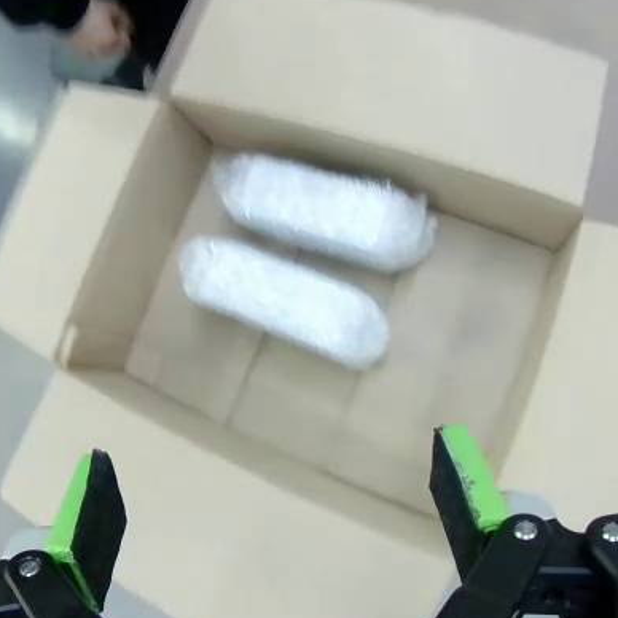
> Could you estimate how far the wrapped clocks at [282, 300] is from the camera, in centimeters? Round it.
44 centimeters
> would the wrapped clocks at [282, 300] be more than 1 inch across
Yes
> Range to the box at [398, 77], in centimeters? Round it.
40 centimeters
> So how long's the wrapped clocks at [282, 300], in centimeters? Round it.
18 centimeters
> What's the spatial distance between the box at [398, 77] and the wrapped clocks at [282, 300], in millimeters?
193 millimeters
